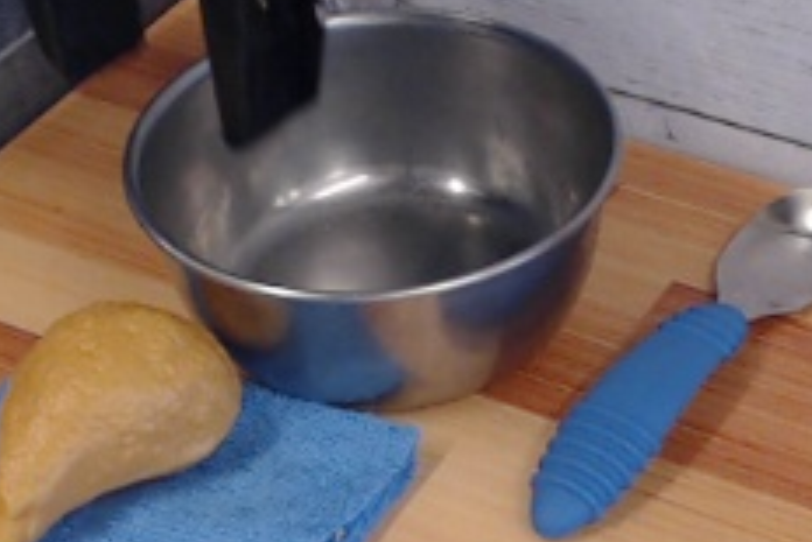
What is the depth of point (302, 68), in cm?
49.5
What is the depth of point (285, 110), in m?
0.50
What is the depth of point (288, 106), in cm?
49.8
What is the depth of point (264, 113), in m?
0.48
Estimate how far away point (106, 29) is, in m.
0.52
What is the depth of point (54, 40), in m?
0.51
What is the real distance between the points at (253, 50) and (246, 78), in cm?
0.8
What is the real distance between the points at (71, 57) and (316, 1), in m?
0.08
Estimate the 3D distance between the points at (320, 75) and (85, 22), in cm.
6.3
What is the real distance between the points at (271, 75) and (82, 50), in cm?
5.8
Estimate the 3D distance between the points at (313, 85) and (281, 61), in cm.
1.1
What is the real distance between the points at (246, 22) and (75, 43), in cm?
7.1
